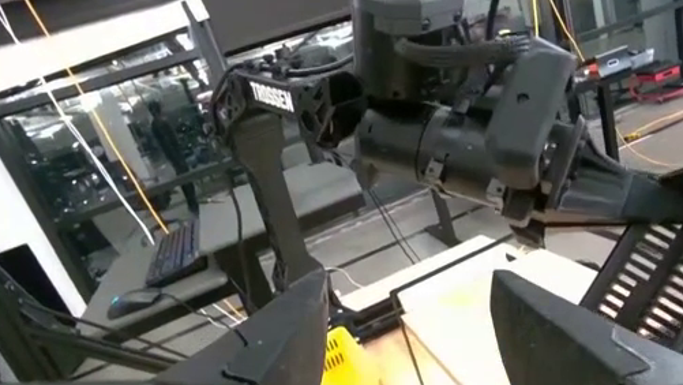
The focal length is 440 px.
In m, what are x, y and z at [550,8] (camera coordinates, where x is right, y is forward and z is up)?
(1.939, 4.022, 1.702)

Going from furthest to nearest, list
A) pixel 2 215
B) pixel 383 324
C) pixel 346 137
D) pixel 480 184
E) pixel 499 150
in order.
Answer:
pixel 2 215 > pixel 383 324 > pixel 346 137 > pixel 480 184 > pixel 499 150

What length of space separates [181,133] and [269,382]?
12.792ft

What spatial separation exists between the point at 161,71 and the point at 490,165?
3.777m

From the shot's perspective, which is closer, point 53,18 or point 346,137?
point 346,137

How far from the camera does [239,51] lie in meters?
3.656

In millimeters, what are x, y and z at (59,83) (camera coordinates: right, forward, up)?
(-2075, 3438, 796)

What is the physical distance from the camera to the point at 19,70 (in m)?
3.376

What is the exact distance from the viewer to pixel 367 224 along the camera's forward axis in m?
3.720

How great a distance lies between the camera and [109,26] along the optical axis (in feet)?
11.462

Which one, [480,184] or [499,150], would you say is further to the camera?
[480,184]

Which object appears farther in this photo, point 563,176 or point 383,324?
point 383,324

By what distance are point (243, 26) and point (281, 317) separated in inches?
152.47

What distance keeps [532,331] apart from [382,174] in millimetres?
266

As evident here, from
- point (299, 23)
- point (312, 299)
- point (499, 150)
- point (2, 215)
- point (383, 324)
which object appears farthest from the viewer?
point (299, 23)

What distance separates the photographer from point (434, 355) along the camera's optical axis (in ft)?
1.366

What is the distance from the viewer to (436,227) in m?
3.147

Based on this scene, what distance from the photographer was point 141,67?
3548 mm

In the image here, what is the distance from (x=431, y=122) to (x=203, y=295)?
0.913m

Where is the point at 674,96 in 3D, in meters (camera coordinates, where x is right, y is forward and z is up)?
(3.508, 4.411, 1.021)

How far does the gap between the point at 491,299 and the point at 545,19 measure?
4.642 meters

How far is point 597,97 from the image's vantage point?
307.5 cm

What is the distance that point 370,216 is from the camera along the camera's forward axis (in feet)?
12.657
